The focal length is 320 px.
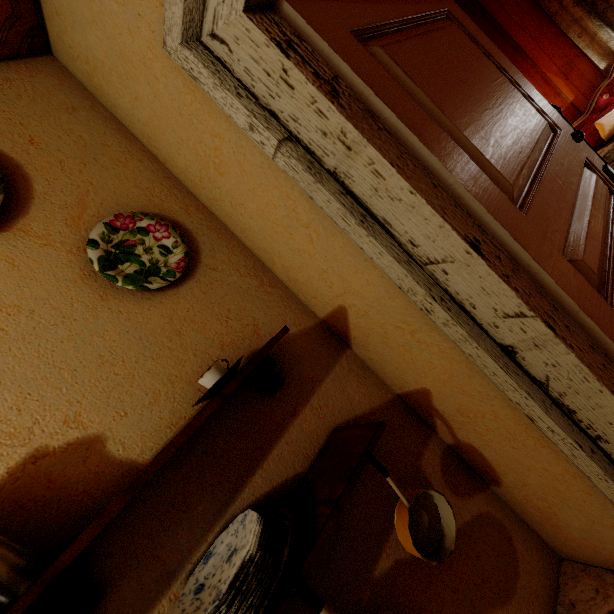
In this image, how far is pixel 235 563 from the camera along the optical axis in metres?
0.74

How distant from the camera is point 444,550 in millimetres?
898

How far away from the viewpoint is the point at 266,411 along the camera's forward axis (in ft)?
3.51

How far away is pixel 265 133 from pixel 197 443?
898 millimetres

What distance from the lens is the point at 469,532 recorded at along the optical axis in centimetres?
121

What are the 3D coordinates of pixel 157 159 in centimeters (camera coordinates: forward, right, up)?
(128, -59, 58)

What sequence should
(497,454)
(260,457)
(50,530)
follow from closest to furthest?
(50,530)
(260,457)
(497,454)

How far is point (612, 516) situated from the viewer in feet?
3.35

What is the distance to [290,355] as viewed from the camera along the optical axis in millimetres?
1188

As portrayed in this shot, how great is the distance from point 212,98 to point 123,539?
3.86ft

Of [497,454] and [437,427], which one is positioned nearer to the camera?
[497,454]

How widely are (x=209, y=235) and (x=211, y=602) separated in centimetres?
109

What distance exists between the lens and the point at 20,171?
105cm

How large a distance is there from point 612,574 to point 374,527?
0.97 m

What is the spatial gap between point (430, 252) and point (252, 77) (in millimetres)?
640

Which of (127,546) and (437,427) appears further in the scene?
(437,427)

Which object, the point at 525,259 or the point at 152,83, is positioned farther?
the point at 152,83

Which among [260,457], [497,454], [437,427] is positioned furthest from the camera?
[437,427]

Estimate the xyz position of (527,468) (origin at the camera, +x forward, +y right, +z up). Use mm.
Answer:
(1121, 787, -576)

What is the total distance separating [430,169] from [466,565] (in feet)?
4.48

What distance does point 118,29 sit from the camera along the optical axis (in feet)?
3.28

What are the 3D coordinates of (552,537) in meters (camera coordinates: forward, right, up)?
(1.29, 1.01, -0.95)

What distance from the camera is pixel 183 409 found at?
0.97 m
